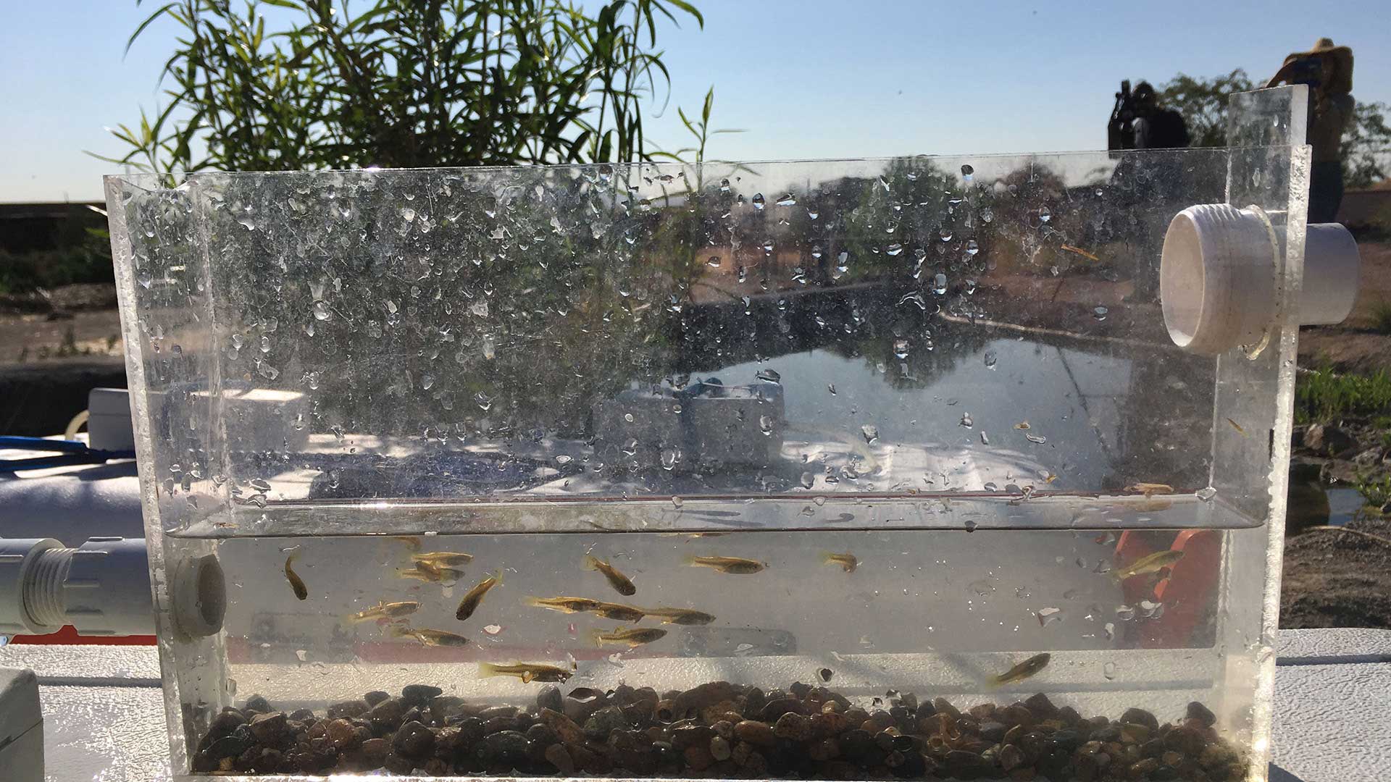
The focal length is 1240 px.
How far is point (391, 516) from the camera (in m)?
0.512
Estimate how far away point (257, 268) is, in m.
0.502
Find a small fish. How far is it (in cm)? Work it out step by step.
Location: (527, 671)
Edge pixels: (479, 670), (574, 674)
Span in pixels = √((574 − 479)² + (674 − 670)²) = 95 px
True span ≈ 3.9 cm
Distance from the camera = focal length × true span ÷ span in pixels = 1240 × 3.9 ÷ 95 = 50.9 cm
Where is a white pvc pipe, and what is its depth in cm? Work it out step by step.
Location: (1245, 277)
Edge pixels: (1159, 283), (1356, 271)
Span in pixels = √((1356 − 1159)² + (283 − 271)²) = 197 px
True span ≈ 7.6 cm
Distance from the camera = focal length × true span ÷ span in pixels = 1240 × 7.6 ÷ 197 = 47.8 cm
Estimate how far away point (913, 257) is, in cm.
49.7
